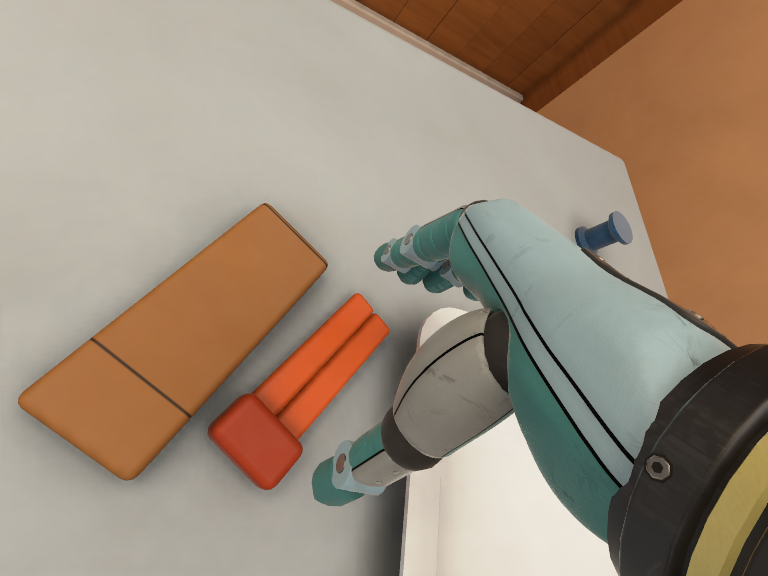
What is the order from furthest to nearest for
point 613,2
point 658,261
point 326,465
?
point 613,2, point 658,261, point 326,465

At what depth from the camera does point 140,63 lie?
0.833 feet

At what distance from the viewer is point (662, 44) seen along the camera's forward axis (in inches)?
48.16

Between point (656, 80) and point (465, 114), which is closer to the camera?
point (465, 114)

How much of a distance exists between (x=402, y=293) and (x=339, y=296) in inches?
2.32

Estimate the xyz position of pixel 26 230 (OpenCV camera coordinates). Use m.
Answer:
(-0.180, -0.029, 0.195)

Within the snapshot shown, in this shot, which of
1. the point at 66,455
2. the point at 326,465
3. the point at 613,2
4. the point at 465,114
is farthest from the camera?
the point at 613,2

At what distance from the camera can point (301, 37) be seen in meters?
0.34

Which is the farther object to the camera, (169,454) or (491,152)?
(491,152)

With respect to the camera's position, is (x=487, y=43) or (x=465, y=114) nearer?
(x=465, y=114)

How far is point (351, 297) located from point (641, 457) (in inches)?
9.08

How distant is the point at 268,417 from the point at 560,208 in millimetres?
458

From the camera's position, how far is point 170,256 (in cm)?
22.8

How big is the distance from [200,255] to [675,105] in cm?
148.2

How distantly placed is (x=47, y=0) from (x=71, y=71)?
4.9 centimetres

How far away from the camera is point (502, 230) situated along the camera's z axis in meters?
0.11

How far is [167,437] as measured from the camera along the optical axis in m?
0.18

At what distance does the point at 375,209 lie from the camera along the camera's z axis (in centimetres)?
33.0

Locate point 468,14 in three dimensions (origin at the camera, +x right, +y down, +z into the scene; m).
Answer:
(0.357, -1.154, 1.629)

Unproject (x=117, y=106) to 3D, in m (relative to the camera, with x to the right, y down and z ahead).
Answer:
(-0.164, -0.112, 0.238)

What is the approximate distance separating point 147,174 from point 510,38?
6.538ft

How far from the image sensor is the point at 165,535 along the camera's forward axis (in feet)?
0.62

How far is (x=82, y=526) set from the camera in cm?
17.4
